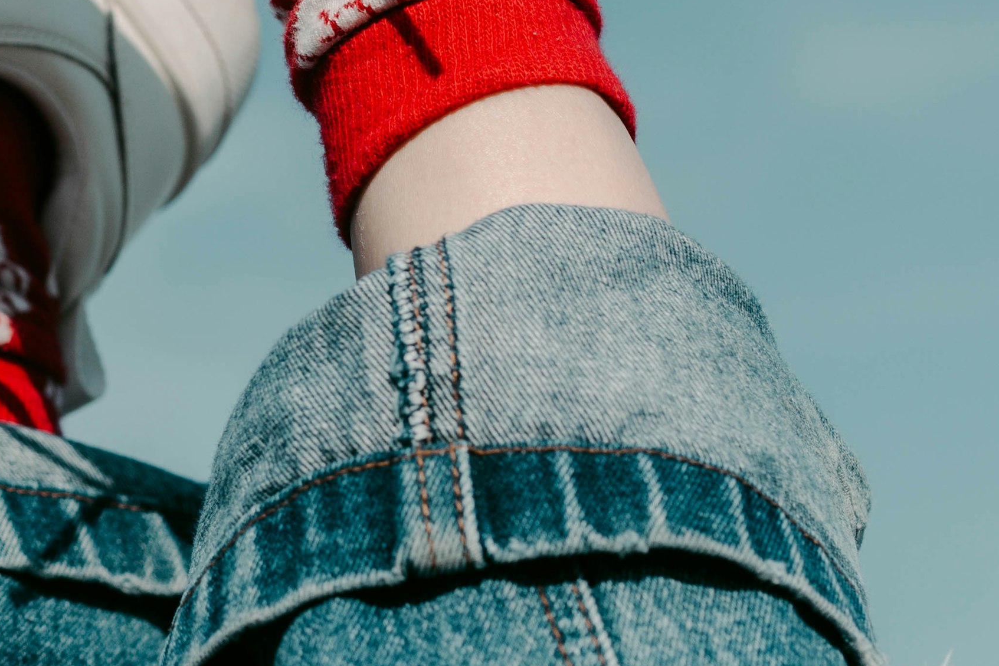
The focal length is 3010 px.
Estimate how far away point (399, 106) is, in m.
0.809
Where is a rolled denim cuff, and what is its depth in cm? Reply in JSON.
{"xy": [489, 480], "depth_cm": 66.6}
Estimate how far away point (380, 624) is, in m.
0.662
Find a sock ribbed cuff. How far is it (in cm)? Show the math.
Pixel: (448, 69)
Edge pixels: (319, 120), (595, 7)
Apparent size = sqrt((595 - 319)^2 + (120 - 7)^2) = 298 px
Actual size: about 8.1 cm
Depth = focal length * actual size / apparent size = 3010 * 8.1 / 298 = 81.8 cm
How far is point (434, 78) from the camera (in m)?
0.809
